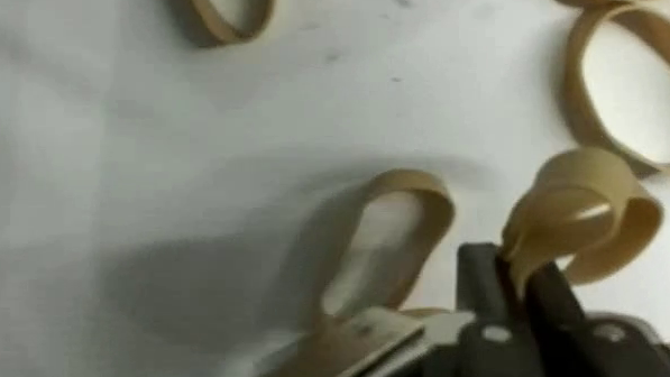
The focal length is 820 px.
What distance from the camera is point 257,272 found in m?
0.23

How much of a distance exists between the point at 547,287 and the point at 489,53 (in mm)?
82

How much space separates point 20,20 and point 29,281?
73 millimetres

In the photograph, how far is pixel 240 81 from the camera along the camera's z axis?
0.21 m

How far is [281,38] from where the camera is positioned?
0.21 meters

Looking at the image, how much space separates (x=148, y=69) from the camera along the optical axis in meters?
0.21

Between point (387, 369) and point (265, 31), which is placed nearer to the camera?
point (387, 369)

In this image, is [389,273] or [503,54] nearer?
[503,54]

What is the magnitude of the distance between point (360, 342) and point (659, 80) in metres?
0.13

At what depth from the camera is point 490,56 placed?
0.21 meters

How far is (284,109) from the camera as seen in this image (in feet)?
0.71

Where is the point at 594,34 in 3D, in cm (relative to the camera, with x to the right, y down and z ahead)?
(6.5, -3.9, 20.5)

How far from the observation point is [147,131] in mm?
218

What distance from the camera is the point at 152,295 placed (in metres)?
0.23

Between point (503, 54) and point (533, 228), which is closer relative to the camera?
point (533, 228)

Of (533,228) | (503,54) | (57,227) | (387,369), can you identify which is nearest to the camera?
(387,369)

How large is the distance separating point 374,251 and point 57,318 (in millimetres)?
93

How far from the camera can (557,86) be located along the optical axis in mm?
211

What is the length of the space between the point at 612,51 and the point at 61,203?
15.0 cm

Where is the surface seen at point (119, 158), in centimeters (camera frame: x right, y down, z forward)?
(-5.7, -0.8, 22.1)

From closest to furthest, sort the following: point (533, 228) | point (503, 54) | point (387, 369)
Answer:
1. point (387, 369)
2. point (533, 228)
3. point (503, 54)

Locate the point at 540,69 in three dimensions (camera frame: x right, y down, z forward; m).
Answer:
(0.052, -0.030, 0.209)

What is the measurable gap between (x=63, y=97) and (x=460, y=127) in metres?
0.10
